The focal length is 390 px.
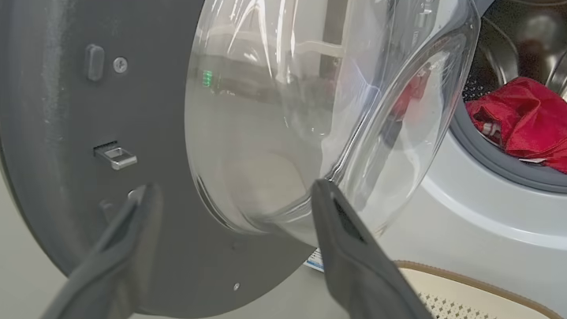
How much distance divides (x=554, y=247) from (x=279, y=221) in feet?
1.469

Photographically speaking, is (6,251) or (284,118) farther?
(6,251)

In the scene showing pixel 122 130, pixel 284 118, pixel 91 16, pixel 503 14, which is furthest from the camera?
pixel 503 14

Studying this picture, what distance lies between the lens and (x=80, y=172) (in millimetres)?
156

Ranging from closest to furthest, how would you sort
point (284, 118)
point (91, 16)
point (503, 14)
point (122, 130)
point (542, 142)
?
point (91, 16) → point (122, 130) → point (284, 118) → point (542, 142) → point (503, 14)

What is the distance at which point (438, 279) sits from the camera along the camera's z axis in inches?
23.15

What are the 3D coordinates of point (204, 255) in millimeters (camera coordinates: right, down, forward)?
(-54, 65, 262)

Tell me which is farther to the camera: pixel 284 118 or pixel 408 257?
pixel 408 257

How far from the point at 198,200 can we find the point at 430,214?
1.394 feet

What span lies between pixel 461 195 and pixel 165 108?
48.6 cm

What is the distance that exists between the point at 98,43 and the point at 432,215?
0.526m

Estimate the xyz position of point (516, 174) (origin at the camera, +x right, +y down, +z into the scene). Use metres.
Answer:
(0.302, 0.018, 0.521)

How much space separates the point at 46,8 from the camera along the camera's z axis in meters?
0.127

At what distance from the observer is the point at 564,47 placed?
68.6 centimetres

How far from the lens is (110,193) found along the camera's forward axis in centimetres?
17.3

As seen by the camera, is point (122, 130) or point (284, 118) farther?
point (284, 118)

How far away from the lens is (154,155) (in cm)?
18.9

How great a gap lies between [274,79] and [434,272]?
1.598 ft

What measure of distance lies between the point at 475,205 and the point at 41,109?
0.557 meters

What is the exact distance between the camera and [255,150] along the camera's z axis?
226 millimetres

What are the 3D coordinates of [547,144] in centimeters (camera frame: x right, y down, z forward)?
(35.7, -2.2, 54.2)

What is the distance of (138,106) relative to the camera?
0.558 ft

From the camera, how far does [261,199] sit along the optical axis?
24.6cm
